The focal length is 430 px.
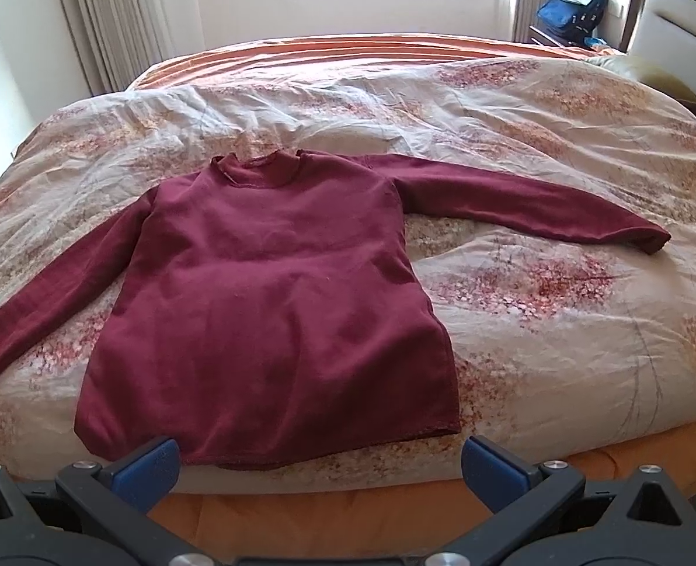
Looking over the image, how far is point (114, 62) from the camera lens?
2.362 metres

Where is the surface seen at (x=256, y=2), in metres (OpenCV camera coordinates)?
(-0.555, -1.859, 2.387)

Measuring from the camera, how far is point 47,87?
76.75 inches

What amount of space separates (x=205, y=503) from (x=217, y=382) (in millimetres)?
156

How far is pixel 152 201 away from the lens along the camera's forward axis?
1.917ft

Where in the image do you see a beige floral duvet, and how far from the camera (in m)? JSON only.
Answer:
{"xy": [578, 306], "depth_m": 0.471}

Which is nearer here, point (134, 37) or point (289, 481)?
point (289, 481)

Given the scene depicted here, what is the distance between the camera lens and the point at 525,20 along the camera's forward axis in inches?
93.97

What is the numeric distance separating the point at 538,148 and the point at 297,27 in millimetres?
2398

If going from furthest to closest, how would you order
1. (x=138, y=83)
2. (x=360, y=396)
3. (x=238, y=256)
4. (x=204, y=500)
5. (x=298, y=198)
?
(x=138, y=83) > (x=298, y=198) > (x=238, y=256) > (x=204, y=500) > (x=360, y=396)

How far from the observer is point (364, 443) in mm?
379

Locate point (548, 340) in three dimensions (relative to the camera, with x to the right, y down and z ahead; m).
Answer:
(0.218, 0.057, 0.434)

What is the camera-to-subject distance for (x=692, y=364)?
413mm

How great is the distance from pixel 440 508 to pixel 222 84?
94.5cm

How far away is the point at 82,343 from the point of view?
17.65 inches

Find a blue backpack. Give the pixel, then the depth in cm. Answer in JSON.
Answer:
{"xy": [573, 2], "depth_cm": 187.1}

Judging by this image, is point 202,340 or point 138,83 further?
point 138,83

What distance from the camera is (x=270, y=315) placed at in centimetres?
45.3

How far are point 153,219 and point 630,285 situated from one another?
639 mm
